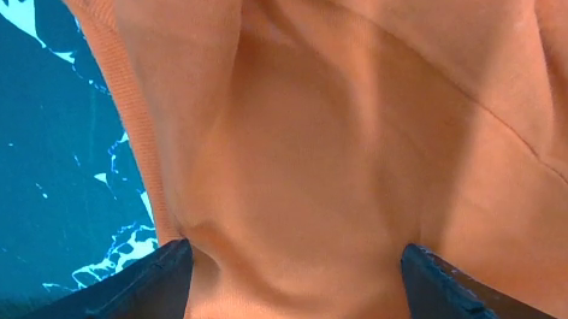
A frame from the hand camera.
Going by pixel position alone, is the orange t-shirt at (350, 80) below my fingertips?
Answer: no
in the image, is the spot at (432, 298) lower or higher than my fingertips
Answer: lower
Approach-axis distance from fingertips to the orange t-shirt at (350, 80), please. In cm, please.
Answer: about 2.2 centimeters
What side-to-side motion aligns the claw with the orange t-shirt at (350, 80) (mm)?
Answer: right: 15 millimeters
